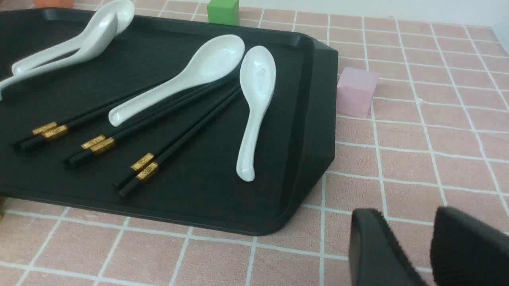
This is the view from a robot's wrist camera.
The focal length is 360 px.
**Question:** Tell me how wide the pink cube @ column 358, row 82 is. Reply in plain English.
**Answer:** 3.6 centimeters

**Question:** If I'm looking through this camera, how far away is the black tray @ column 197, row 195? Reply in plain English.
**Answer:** It's about 29.7 centimeters away.

